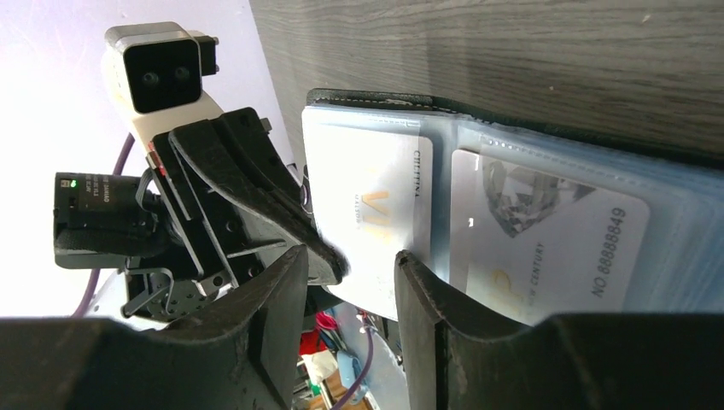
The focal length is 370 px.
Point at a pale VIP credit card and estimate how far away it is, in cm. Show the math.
Position in the image: (546, 231)
Endpoints: (450, 224), (631, 274)
Size in pixels = √((631 − 450)² + (274 − 224)²) = 188 px
True size ≈ 5.8 cm
Depth = focal length × true size ÷ size in pixels = 370 × 5.8 ÷ 188 = 11.4 cm
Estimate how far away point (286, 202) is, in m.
0.193
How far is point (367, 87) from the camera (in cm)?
25.2
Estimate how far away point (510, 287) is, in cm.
12.7
